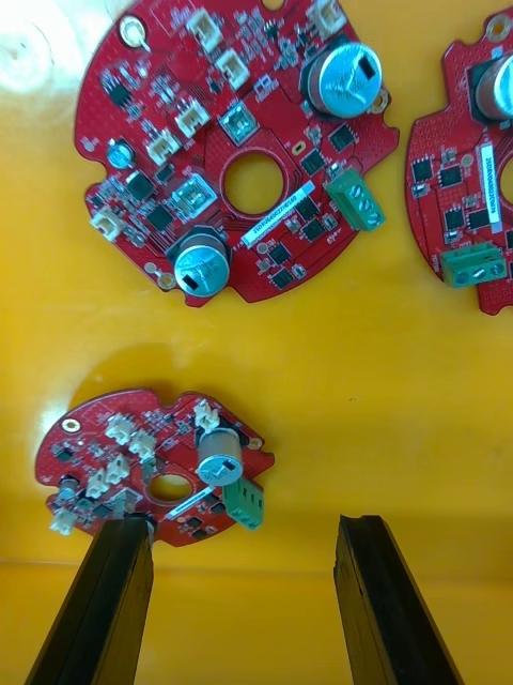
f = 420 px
### From the camera's point of view, which is nearer: the surface at <372, 245> or the surface at <30, 597>?
The surface at <372, 245>

### Which object has the greater depth, the surface at <442, 373> or the surface at <469, 109>?
The surface at <442, 373>

### Tell me how far it is between the surface at <372, 245> and the surface at <442, 373>. Report lengths in inches.
2.4 in

### Report the depth value at the surface at <26, 58>. Report lengths in inches.
4.8 in

### Find the distance between the surface at <30, 597> and the surface at <420, 112>. Report lengths in inches.
9.9 in

